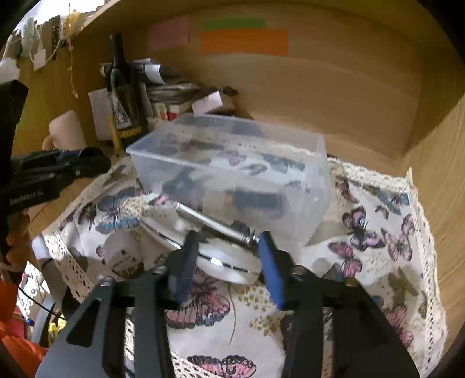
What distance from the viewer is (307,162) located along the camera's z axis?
31.3cm

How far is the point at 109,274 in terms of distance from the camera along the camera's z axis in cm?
15.6

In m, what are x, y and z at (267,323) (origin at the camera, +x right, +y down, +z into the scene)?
(0.037, 0.118, 0.128)

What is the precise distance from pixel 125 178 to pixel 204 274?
0.230 meters

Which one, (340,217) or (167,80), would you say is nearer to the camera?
(340,217)

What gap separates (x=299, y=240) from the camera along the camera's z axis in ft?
0.623

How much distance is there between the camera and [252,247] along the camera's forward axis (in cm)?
19.2

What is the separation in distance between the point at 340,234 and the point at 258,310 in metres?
0.140

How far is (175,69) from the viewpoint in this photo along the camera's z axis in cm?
38.3

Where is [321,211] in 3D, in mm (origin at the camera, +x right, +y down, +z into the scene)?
(87, 18, 151)

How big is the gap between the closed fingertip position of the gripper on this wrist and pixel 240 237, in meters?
0.067

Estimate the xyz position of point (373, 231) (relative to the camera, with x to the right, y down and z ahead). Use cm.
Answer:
(21.0, 5.6, 19.1)

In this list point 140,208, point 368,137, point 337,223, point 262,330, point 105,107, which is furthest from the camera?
point 105,107

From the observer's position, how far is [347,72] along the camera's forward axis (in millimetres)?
237

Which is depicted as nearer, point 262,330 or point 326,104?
point 262,330

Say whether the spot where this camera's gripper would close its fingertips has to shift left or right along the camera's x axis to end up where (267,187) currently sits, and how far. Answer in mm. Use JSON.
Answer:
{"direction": "right", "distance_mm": 36}

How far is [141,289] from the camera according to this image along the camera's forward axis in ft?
0.199

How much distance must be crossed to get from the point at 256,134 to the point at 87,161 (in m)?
0.268

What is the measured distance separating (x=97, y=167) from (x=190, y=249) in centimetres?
12.5

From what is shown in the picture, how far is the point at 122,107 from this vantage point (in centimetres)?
28.8

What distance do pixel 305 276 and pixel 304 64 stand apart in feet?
1.234

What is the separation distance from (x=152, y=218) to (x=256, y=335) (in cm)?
18.0

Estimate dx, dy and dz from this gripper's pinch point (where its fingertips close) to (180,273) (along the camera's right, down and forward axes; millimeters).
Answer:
(-22, 0, -56)

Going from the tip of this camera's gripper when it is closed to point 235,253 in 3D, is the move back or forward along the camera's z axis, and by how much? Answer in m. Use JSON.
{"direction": "forward", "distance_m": 0.025}

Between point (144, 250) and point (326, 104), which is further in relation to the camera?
point (326, 104)

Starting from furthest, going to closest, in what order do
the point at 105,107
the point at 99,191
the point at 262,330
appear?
the point at 105,107 > the point at 99,191 > the point at 262,330

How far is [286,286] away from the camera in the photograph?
0.067m
